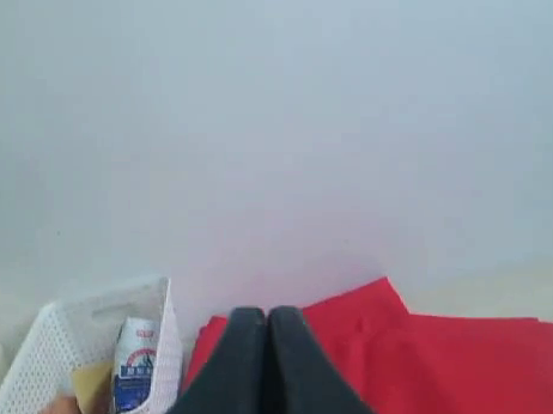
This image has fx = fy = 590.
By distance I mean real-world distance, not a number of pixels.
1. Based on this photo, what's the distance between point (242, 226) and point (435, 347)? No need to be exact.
9 inches
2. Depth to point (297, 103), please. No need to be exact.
Depth: 23 inches.
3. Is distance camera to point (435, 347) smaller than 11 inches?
no
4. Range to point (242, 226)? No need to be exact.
25 inches or so.
